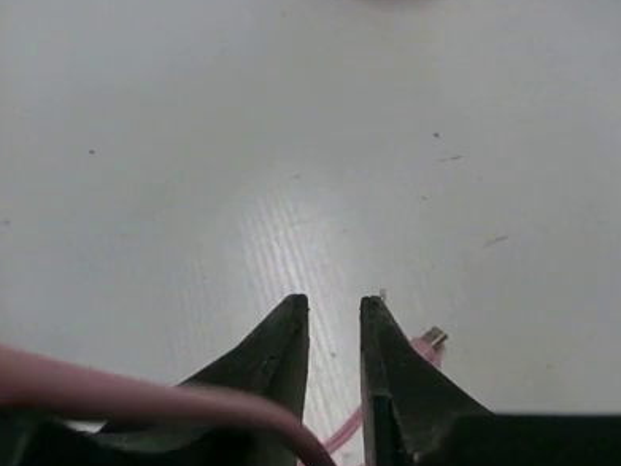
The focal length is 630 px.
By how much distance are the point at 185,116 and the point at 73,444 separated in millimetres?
411

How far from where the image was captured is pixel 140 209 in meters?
0.401

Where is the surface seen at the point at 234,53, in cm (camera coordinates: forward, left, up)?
(45.4, 5.4, 13.0)

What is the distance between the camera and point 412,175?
0.403m

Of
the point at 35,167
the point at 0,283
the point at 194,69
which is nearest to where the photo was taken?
the point at 0,283

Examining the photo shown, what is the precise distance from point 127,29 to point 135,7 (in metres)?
0.022

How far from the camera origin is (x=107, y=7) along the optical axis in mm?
479

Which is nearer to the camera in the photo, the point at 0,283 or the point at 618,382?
the point at 618,382

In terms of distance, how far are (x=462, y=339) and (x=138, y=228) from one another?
0.208 metres

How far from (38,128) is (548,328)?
354 millimetres

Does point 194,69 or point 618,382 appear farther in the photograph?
point 194,69

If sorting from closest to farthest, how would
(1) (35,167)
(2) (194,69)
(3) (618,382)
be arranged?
(3) (618,382) → (1) (35,167) → (2) (194,69)

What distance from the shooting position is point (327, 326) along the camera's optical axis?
1.186ft

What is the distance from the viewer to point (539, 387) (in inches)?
13.37

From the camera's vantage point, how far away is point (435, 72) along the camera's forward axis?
0.439 meters

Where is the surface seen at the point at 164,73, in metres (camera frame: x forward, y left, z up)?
(0.448, 0.103, 0.112)

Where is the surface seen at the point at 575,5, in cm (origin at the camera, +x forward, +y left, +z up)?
(46.2, -20.4, 17.5)

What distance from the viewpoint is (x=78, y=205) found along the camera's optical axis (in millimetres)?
404

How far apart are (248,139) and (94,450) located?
390 millimetres

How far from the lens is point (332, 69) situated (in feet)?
1.456

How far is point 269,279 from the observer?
0.376 metres

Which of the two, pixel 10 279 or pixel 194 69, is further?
pixel 194 69

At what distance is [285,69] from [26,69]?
184 mm
